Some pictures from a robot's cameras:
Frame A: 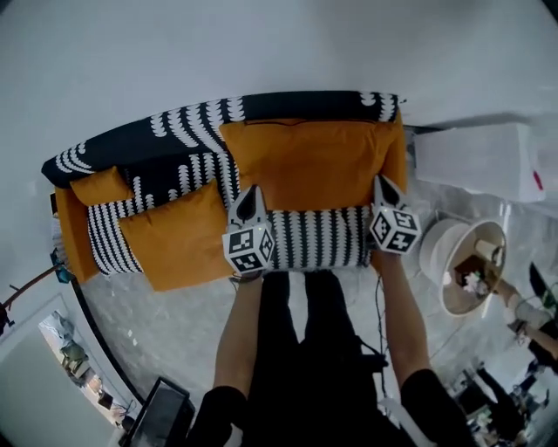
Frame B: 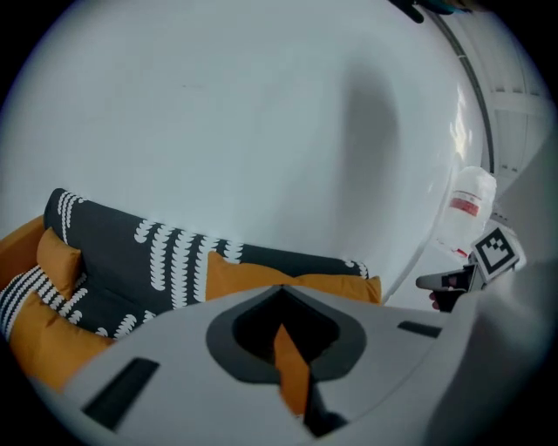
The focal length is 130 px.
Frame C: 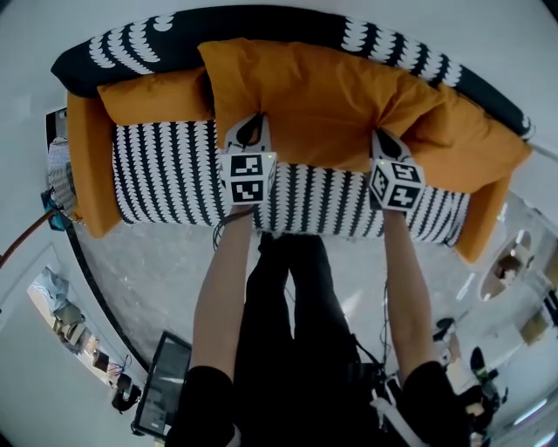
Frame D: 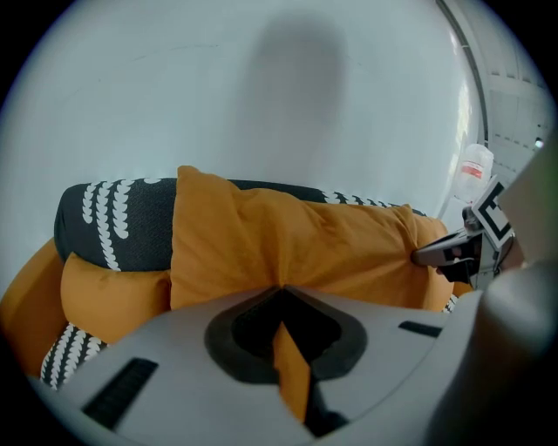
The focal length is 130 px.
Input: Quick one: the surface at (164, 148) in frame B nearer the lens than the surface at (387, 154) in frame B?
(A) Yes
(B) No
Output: (A) Yes
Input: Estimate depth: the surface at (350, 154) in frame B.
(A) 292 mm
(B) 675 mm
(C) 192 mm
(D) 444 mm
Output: (A) 292 mm
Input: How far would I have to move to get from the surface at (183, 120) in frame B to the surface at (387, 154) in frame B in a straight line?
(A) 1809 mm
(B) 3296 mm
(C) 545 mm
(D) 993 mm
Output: (C) 545 mm
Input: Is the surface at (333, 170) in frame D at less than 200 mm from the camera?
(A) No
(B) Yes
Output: (A) No
